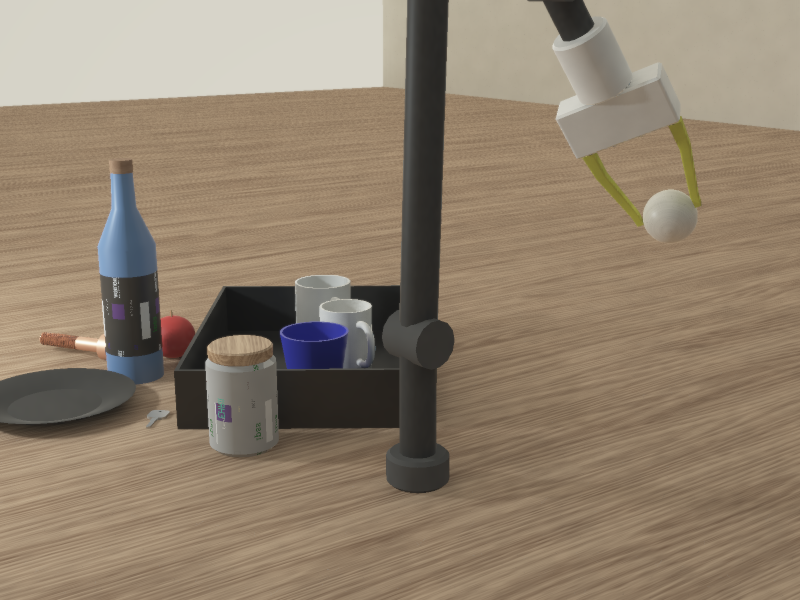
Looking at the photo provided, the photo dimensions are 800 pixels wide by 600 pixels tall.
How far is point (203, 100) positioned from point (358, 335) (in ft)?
15.225

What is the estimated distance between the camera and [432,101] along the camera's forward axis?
1027 mm

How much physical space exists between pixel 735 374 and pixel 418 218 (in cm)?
64.4

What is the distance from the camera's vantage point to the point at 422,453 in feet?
3.670

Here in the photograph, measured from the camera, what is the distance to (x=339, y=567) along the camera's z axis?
3.186 ft

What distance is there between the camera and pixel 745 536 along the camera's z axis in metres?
1.026

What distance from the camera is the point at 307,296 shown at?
5.050 ft

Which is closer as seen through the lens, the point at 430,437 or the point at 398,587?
the point at 398,587

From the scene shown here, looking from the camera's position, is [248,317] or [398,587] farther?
[248,317]

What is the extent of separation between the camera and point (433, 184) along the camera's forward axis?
104.8 cm

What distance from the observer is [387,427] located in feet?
4.239

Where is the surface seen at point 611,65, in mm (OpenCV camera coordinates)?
(238, -264, 1195)

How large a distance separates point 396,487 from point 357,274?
947 mm

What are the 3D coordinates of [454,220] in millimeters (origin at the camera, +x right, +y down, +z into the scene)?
(131, -190, 2544)

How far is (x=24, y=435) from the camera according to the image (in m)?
1.272

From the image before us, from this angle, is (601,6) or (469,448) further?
(601,6)

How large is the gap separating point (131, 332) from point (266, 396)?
313mm
